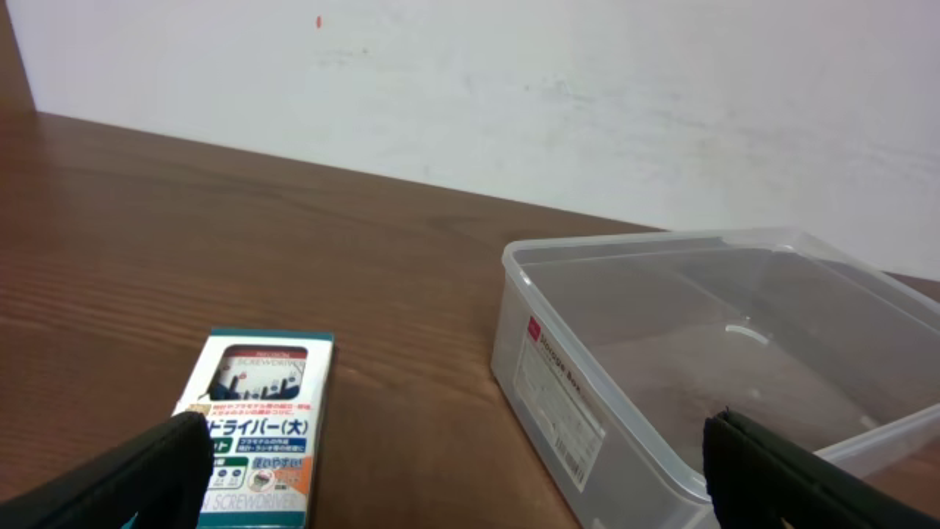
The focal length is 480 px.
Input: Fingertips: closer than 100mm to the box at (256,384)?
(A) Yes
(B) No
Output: B
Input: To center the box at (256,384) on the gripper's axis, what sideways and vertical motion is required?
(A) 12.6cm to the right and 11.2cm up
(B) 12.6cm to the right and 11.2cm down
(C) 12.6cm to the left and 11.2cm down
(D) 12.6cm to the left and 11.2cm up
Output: C
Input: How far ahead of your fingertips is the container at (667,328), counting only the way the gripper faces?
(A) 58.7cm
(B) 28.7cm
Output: B
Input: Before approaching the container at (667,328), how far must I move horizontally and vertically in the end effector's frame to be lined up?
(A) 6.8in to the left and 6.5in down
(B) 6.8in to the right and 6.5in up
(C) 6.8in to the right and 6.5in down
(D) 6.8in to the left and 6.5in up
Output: C
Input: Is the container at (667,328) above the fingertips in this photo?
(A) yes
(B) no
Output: A
